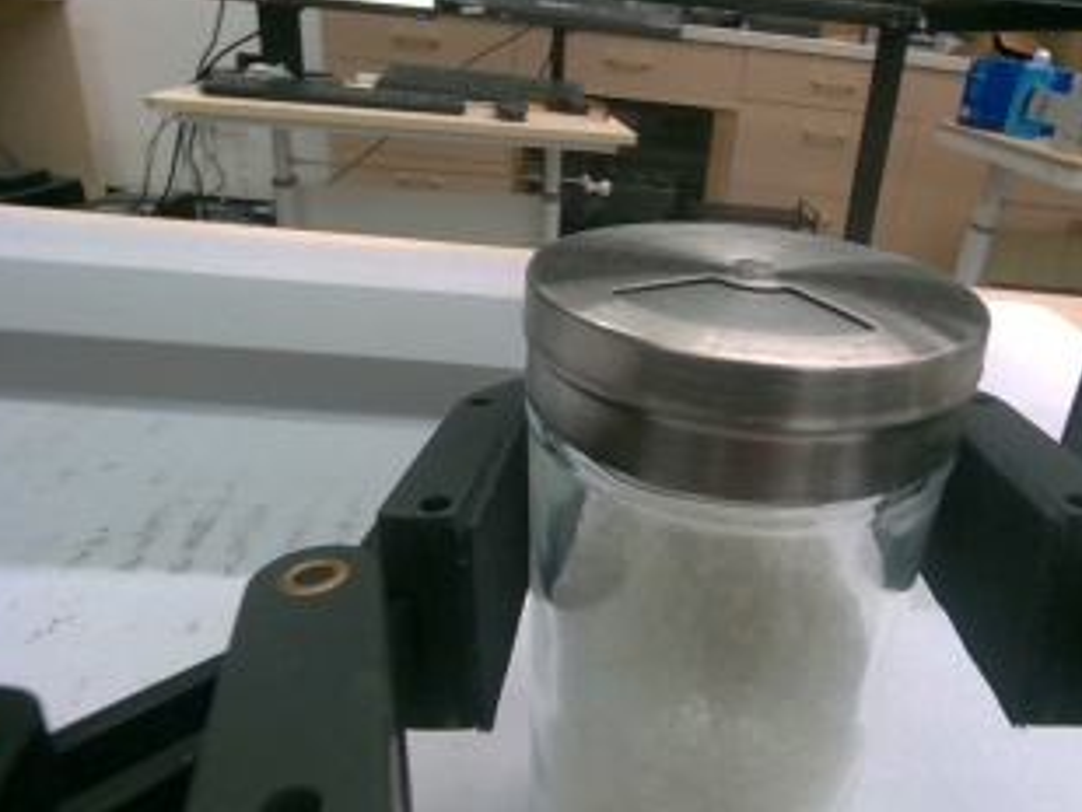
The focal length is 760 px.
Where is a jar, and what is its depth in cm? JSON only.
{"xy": [754, 365], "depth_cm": 7.1}
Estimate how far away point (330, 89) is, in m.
1.429
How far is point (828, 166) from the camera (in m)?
2.493
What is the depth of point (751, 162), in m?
2.494
